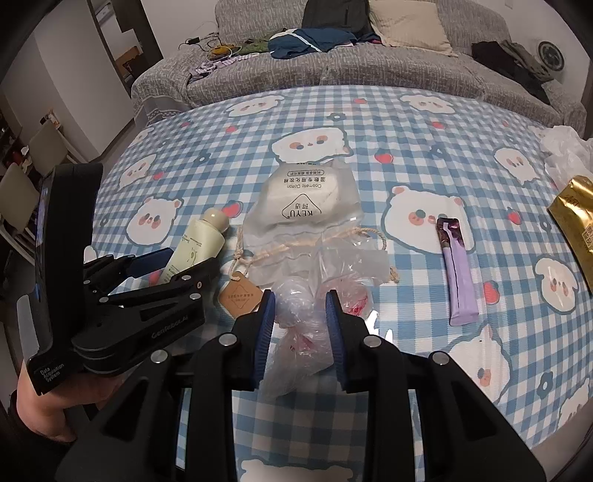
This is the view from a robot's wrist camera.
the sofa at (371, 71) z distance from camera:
24.7 inches
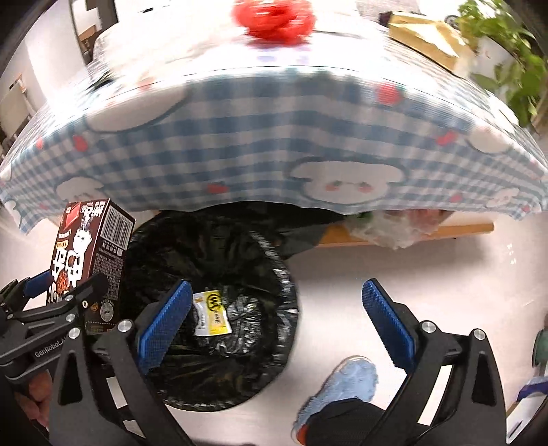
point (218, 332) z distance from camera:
14.4 inches
